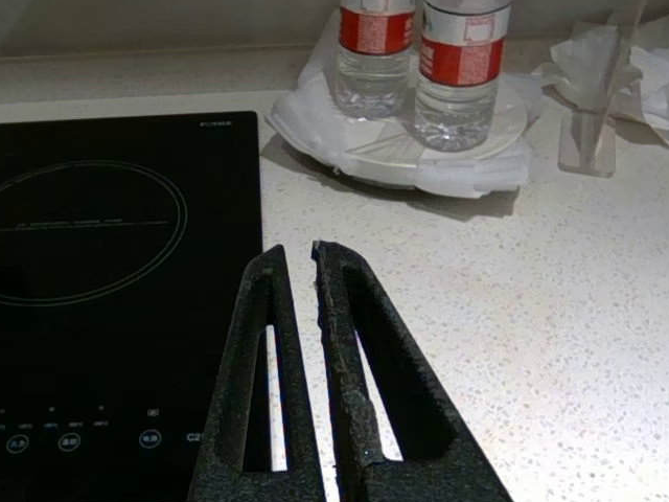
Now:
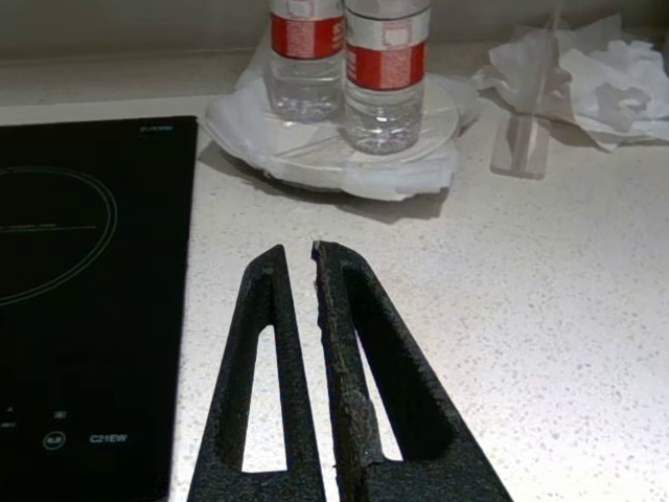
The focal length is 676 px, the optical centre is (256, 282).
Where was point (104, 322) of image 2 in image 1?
[186, 319]
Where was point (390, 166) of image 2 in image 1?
[465, 163]
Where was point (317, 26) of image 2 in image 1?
[390, 21]
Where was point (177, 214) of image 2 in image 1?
[247, 210]
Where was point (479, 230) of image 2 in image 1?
[554, 228]
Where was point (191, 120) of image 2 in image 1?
[251, 116]
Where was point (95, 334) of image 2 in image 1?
[179, 330]
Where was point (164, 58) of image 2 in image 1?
[220, 52]
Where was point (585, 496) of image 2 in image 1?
out of view
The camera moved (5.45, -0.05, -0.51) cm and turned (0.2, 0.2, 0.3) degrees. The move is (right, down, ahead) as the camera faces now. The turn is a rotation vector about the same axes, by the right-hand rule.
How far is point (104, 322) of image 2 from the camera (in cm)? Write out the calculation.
In image 1: (186, 319)
Lens distortion: small
With the camera's turn undone = (186, 319) rotated by (-0.2, -0.2, -0.3) degrees = (184, 322)
Parallax in x = 184 - 104 = 80 px
Pixels from centre = 184 - 256 = -72 px
Depth = (focal length * move right - pixels from centre * move ahead) / parallax = (676 * 5.45 - (-72) * (-0.51)) / 80 = (3684.2 - 36.72) / 80 = 3647.48 / 80 = 45.6 cm
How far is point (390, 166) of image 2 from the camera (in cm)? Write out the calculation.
In image 1: (465, 163)
Lens distortion: small
With the camera's turn undone = (465, 163) rotated by (-0.2, -0.2, -0.3) degrees = (462, 164)
Parallax in x = 462 - 390 = 72 px
Pixels from centre = 462 - 256 = 206 px
Depth = (focal length * move right - pixels from centre * move ahead) / parallax = (676 * 5.45 - 206 * (-0.51)) / 72 = (3684.2 - (-105.06)) / 72 = 3789.26 / 72 = 52.6 cm
